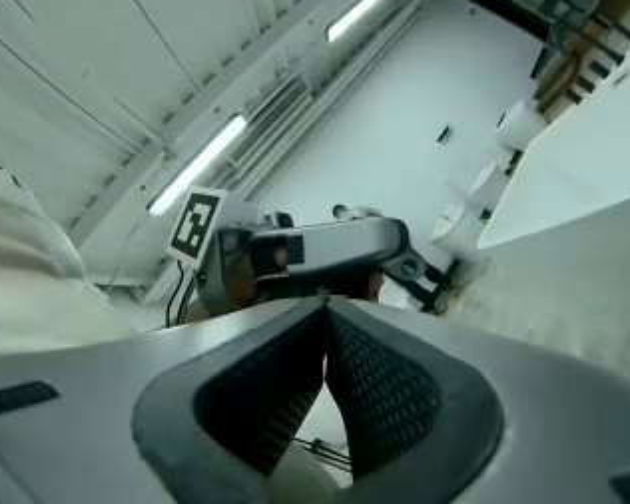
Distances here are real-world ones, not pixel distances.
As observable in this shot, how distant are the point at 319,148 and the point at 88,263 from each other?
9.508ft

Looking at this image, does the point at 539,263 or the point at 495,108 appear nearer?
the point at 539,263

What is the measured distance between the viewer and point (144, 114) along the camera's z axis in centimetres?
203.9

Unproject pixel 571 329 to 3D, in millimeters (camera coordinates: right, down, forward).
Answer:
(1174, 445, 1221)

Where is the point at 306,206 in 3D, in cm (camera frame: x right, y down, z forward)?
(-10.9, -54.0, 363.1)

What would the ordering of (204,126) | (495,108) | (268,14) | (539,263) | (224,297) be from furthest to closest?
(495,108) → (204,126) → (268,14) → (539,263) → (224,297)

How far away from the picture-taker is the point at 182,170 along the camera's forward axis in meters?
2.46

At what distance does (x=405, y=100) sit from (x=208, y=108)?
8.554ft

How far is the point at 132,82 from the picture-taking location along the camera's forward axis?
173.2 cm

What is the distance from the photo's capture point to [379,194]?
354.8 cm

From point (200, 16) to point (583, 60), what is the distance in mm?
4216

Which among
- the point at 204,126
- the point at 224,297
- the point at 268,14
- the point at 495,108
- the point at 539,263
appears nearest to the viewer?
the point at 224,297

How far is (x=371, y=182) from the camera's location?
3562 mm

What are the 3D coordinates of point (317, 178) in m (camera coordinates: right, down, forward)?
(0.035, -0.887, 3.633)

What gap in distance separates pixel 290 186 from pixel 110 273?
2288 millimetres

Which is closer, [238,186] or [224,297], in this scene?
[224,297]

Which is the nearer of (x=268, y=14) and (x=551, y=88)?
(x=268, y=14)

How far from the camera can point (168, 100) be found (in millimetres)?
2114

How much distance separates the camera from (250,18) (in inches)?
79.65

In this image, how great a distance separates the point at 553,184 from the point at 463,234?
1.94 metres

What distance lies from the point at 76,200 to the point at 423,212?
11.524 ft

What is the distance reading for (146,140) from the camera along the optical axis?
2.26m

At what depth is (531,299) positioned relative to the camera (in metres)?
1.69
